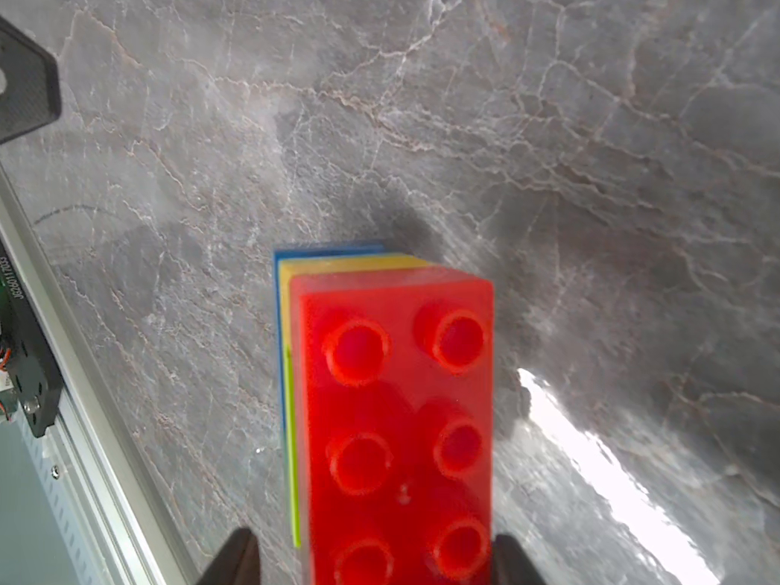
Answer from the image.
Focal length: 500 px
### Where is the red plastic lego brick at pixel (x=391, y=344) left-right relative to the gripper fingers, and how far? Use mm. Format: JSON Count right as positive.
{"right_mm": 3}

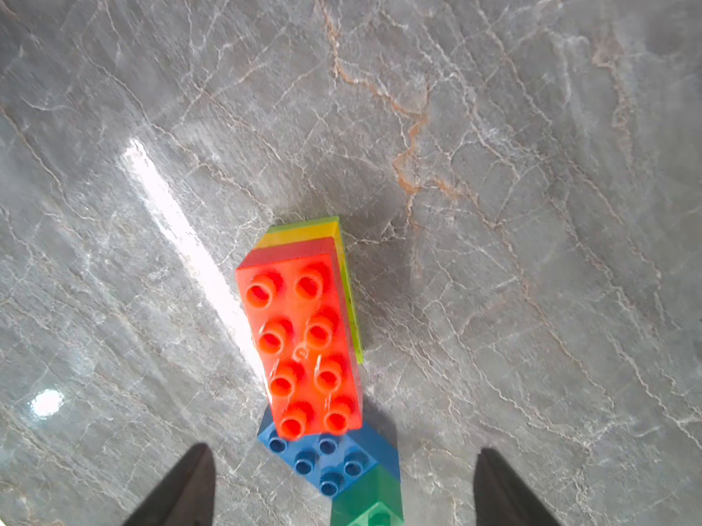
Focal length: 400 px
### Where is the blue brick at pixel (x=331, y=460) left-right relative to the gripper fingers, and how far? Use mm. Format: JSON Count right as positive.
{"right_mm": -5}

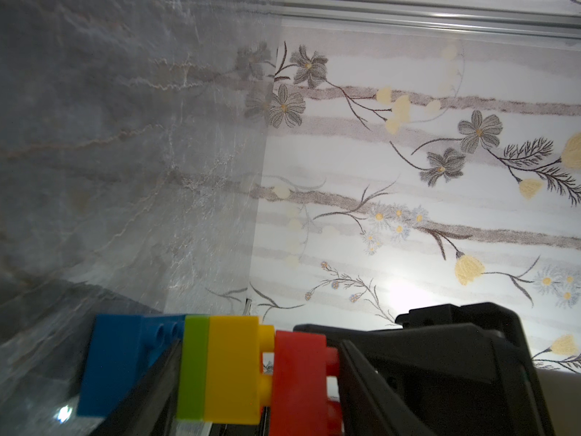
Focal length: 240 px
### Where is the blue lego brick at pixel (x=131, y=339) left-right relative to the gripper fingers, and how far? Use mm. Format: JSON Count right as positive.
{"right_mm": -48}

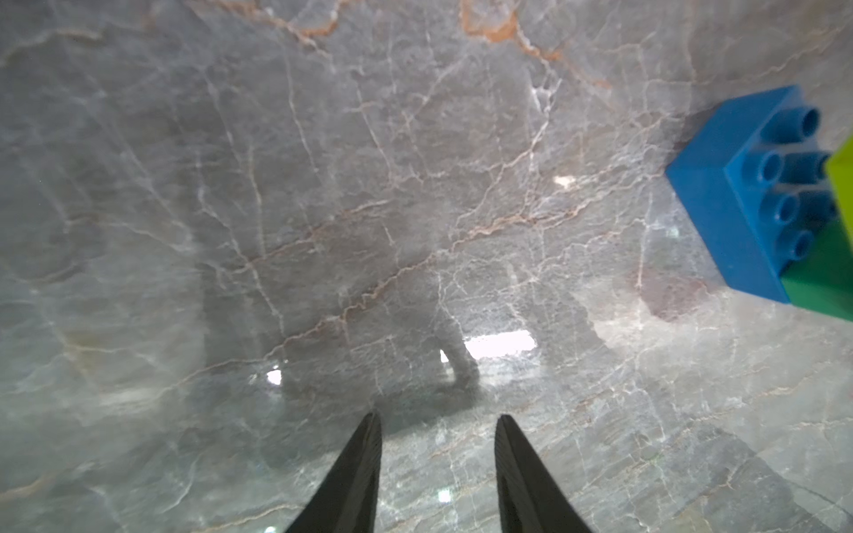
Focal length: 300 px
### Where is the blue brick left-right relative to the gripper fingers, and how far? Use mm. Format: JSON Count right as positive.
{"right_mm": 95}

